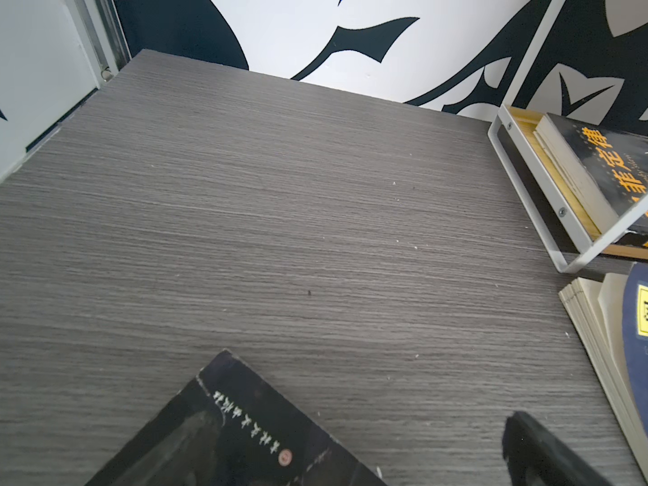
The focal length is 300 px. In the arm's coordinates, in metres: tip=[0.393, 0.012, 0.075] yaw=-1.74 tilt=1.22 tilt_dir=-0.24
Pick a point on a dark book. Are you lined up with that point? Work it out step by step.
Dark book: pixel (242, 468)
Where the gripper would land, going straight down: (336, 464)
Gap right in the image ≈ -0.036 m
Gap up in the image ≈ -0.002 m
Image right, in the arm's axes = (cos(yaw), sin(yaw)) = (cos(-1.74), sin(-1.74)) = (-0.168, -0.986)
Image up, in the arm's axes = (-sin(yaw), cos(yaw)) = (0.986, -0.168)
Move = gap right × image right + gap up × image up = -0.036 × (-0.168, -0.986) + (-0.002) × (0.986, -0.168) = (0.004, 0.036) m
Target = tip + move = (0.393, 0.012) + (0.004, 0.036) = (0.397, 0.048) m
Length of the move = √(0.004² + 0.036²) = 0.036 m
Lined up (within 0.02 m)? 0.036 ≥ 0.02, so no
